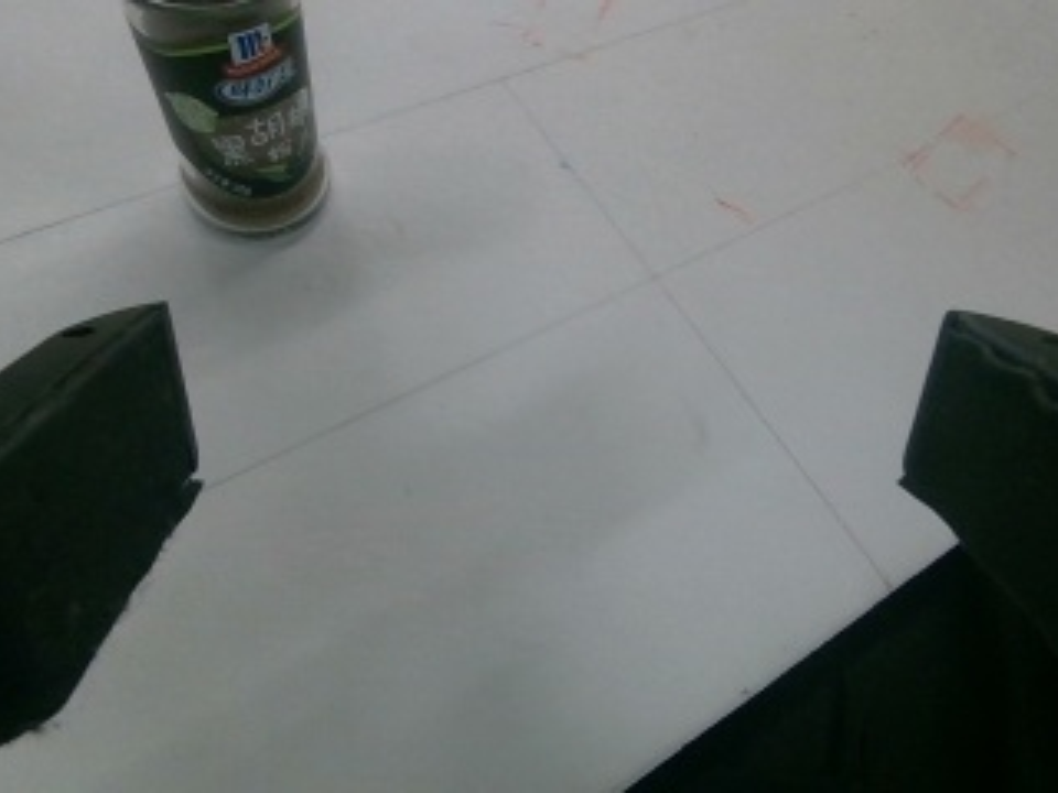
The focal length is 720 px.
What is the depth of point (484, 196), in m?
0.224
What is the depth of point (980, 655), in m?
0.180
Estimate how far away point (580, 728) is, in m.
0.161
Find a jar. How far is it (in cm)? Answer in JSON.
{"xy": [219, 47], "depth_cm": 15.2}
